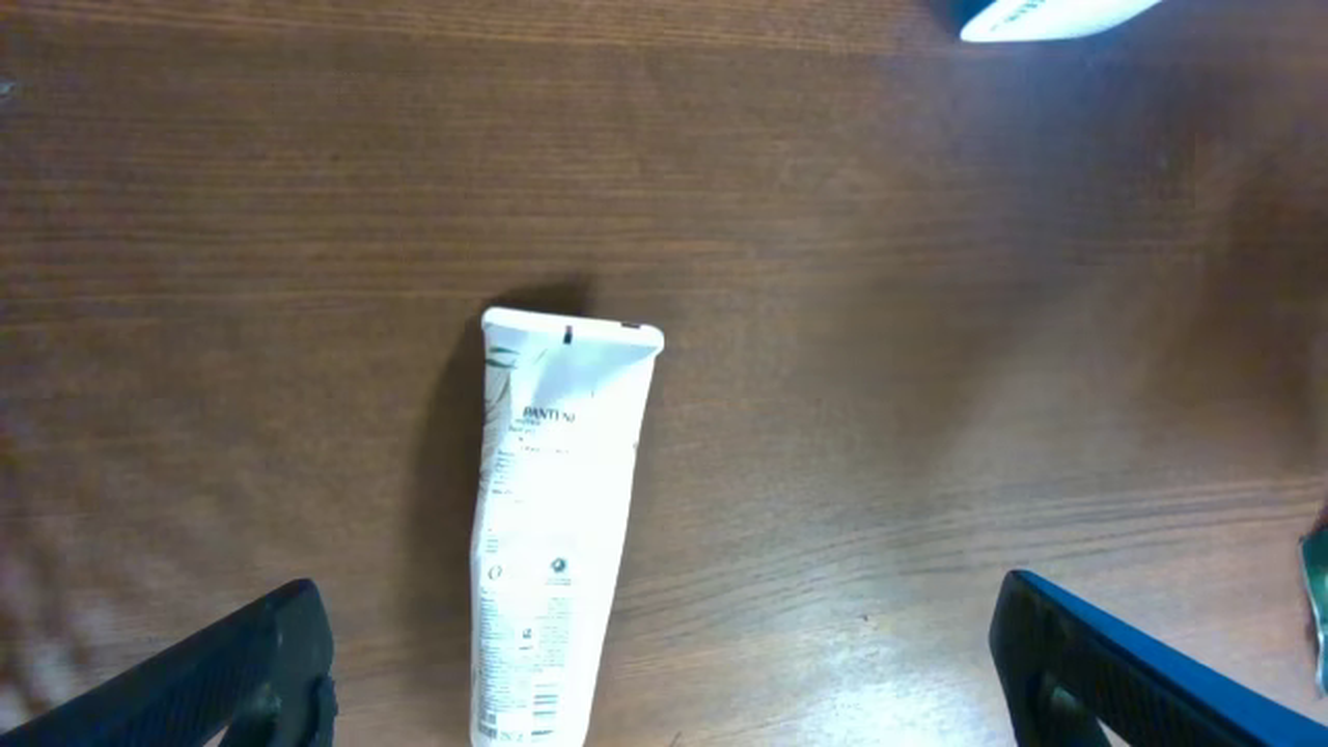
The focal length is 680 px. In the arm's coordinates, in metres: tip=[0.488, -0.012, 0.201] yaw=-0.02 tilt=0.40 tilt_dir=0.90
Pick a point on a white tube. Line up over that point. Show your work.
White tube: at (569, 366)
Going straight down, the gripper lands at: (549, 399)
Error right in the image ≈ 0.009 m
Error up in the image ≈ 0.012 m
Image right, in the arm's axes = (cos(yaw), sin(yaw)) = (cos(-0.02), sin(-0.02)) = (1.000, -0.020)
Image up, in the arm's axes = (-sin(yaw), cos(yaw)) = (0.020, 1.000)
Move = error right × image right + error up × image up = 0.009 × (1.000, -0.020) + 0.012 × (0.020, 1.000) = (0.009, 0.012) m
New position = tip + move = (0.488, -0.012) + (0.009, 0.012) = (0.497, 0.000) m
Distance to move = √(0.009² + 0.012²) = 0.015 m
Lined up to begin with (within 0.02 m)? 0.015 < 0.02, so yes
